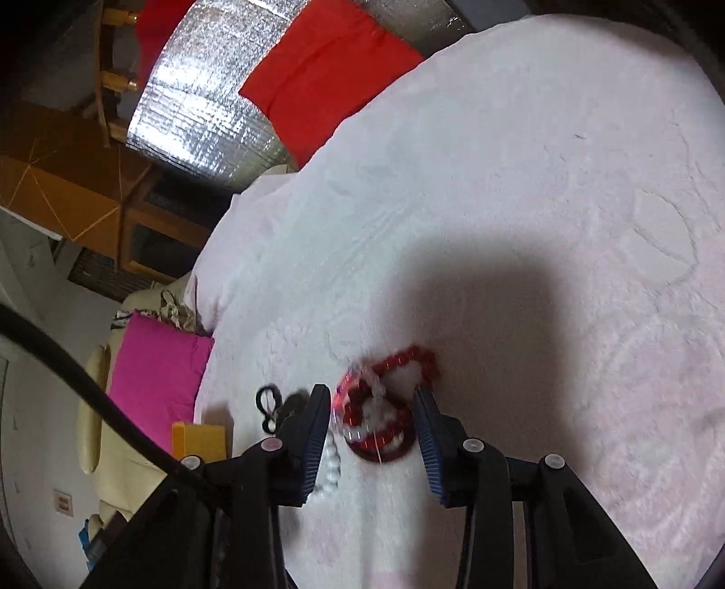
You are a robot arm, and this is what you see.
(1) So how far away from us is the spot at pixel (562,422) in this picture?
a. 18.4 centimetres
b. 37.2 centimetres
c. 9.1 centimetres
d. 75.3 centimetres
Solution: c
(2) So how far away from us is the spot at pixel (505,188) in this picture?
a. 14.4 centimetres
b. 22.5 centimetres
Solution: a
(3) So how far away from us is the spot at pixel (232,470) in this picture?
a. 6.7 centimetres
b. 12.8 centimetres
Solution: a
(4) So how far away from us is the spot at pixel (311,292) in this picture?
a. 26.6 centimetres
b. 45.2 centimetres
Solution: a
(5) So how far away from us is the spot at pixel (267,89) in this picture?
a. 72.6 centimetres
b. 51.3 centimetres
Solution: b
(6) So how far away from us is the spot at pixel (129,365) in this picture?
a. 13.7 centimetres
b. 116.1 centimetres
c. 57.0 centimetres
d. 28.0 centimetres
Solution: c
